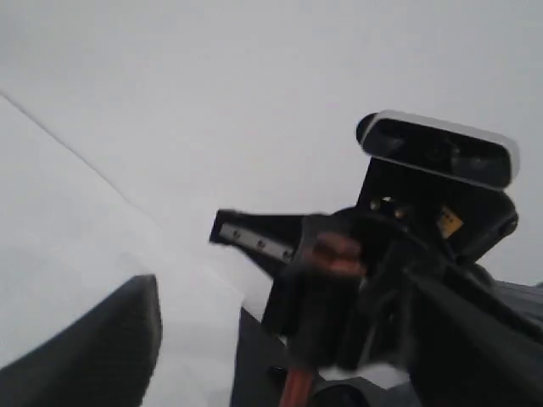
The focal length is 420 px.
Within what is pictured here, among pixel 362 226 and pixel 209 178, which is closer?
pixel 362 226

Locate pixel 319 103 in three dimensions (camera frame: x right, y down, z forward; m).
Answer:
(0.073, -0.128, 0.648)

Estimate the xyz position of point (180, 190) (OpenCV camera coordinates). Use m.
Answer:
(-0.155, 0.008, 0.707)

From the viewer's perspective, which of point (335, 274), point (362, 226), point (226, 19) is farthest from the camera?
point (226, 19)

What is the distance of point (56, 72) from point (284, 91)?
0.358 m

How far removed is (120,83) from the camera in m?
0.660

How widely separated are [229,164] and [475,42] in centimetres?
40.8

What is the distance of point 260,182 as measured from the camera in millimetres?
692

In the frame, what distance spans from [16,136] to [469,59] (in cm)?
67.2

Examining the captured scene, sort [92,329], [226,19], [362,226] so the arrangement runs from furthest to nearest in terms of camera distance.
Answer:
[226,19] → [362,226] → [92,329]

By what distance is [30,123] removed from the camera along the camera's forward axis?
676 mm

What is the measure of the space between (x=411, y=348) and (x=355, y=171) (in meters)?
0.581

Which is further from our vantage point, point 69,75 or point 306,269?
point 69,75

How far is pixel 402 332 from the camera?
113mm

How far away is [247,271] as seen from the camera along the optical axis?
74.5 centimetres

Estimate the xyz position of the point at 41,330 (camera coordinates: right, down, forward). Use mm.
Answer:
(-228, 143, 417)

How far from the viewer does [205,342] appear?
23.47 inches

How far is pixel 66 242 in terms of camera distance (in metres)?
0.534

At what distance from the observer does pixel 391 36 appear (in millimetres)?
614

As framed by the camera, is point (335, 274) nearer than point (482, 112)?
Yes

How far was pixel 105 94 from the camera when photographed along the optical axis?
66.7 centimetres

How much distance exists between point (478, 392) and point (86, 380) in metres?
0.071

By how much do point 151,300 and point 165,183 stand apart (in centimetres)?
61.3
